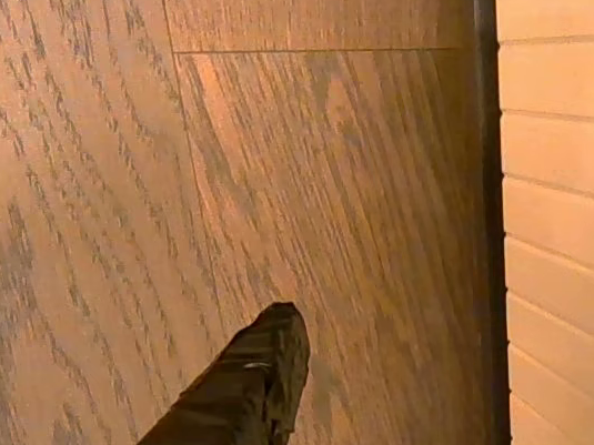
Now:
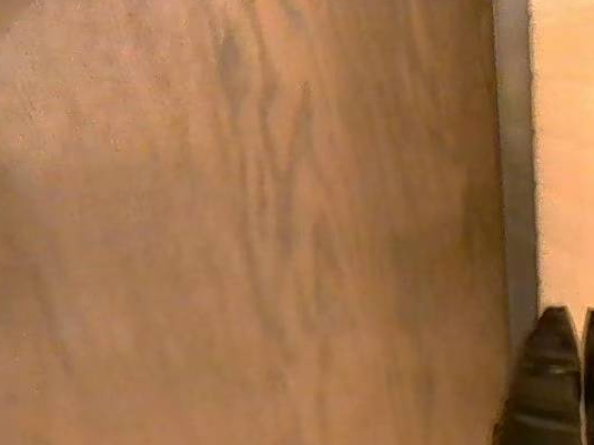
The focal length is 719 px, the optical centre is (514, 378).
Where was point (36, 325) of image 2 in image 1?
out of view
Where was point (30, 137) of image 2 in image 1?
out of view
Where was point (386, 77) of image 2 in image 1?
[167, 189]
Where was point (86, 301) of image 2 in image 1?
out of view
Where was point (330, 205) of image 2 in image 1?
[81, 394]
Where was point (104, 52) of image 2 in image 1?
out of view
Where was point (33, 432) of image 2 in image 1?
out of view
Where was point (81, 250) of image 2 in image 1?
out of view
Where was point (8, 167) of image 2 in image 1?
out of view
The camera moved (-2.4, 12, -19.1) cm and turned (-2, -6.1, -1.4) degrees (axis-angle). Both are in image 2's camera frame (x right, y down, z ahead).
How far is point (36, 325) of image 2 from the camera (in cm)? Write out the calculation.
In image 1: out of view, so can't triangulate
Depth ≈ 48.7 cm
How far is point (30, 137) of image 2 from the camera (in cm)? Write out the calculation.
In image 1: out of view, so can't triangulate
Depth ≈ 44.8 cm
